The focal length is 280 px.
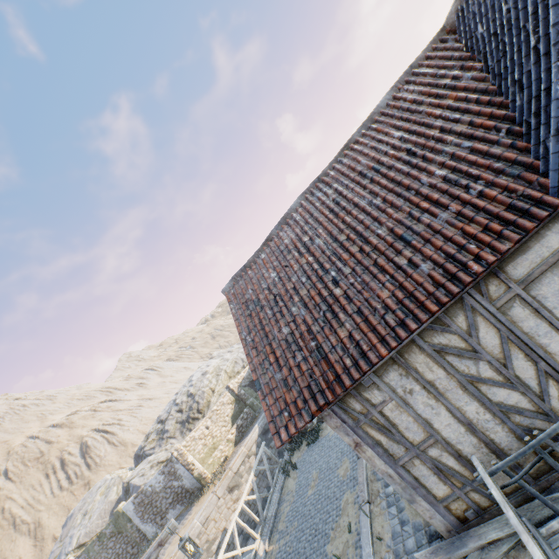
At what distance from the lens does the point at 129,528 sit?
751 inches

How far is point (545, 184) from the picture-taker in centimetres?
351

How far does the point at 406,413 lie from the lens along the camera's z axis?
4340 mm

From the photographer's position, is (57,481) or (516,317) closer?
(516,317)

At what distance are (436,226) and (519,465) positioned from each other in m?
3.71

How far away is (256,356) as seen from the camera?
597 centimetres

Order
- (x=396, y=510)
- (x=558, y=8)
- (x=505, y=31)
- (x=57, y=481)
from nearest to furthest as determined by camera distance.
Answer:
(x=558, y=8), (x=505, y=31), (x=396, y=510), (x=57, y=481)

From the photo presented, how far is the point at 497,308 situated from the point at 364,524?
215 inches

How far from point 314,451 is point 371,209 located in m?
9.13

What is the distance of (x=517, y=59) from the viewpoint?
12.7ft

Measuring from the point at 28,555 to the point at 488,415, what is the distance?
187 feet

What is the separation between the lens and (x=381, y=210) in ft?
16.9

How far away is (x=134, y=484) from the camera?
22.0m

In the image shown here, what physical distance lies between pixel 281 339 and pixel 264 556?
23.2 feet

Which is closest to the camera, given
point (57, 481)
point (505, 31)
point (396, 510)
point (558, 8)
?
point (558, 8)

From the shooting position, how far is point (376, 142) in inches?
235

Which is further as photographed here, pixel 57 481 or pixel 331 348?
pixel 57 481

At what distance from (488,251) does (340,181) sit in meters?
3.42

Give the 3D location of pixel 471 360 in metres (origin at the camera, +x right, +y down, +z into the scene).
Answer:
(2.75, 1.16, 4.00)

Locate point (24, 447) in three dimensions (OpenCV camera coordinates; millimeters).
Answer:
(-48308, 31902, 53031)

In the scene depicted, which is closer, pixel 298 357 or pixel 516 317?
pixel 516 317

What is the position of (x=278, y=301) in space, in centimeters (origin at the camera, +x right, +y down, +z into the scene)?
(-3, 49, 614)

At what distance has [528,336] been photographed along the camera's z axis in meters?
3.79
